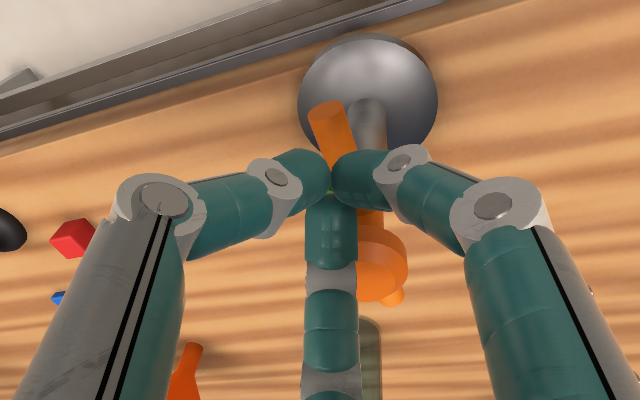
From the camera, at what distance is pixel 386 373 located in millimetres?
576

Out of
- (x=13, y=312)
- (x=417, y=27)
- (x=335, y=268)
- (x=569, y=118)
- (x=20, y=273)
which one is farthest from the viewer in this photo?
(x=13, y=312)

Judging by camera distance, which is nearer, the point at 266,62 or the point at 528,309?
the point at 528,309

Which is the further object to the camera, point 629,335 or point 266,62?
point 629,335

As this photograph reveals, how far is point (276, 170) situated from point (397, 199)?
0.108 ft

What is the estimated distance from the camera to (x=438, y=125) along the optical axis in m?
0.321

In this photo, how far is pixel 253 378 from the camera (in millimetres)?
624

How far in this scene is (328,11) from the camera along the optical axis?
3.463 ft

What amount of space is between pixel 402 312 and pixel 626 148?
278 millimetres

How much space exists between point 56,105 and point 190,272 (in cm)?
117.1

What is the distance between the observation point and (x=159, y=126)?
0.346 m

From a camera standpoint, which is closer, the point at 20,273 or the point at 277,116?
the point at 277,116

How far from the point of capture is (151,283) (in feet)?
0.216

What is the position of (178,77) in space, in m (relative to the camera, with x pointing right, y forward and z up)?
(-0.129, 0.370, 0.112)

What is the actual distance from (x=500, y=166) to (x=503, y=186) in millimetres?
282

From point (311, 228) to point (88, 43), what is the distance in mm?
1319

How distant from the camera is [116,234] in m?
0.071

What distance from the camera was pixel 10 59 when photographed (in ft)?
4.034

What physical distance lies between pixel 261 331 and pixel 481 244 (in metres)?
0.503

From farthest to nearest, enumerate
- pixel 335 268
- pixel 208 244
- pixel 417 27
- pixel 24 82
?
pixel 24 82
pixel 417 27
pixel 335 268
pixel 208 244

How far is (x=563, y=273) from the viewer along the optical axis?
0.064m

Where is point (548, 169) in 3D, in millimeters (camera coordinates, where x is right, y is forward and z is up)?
(190, 337, 25)

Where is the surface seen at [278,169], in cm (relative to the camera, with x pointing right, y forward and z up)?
(-1.1, 11.1, 0.8)
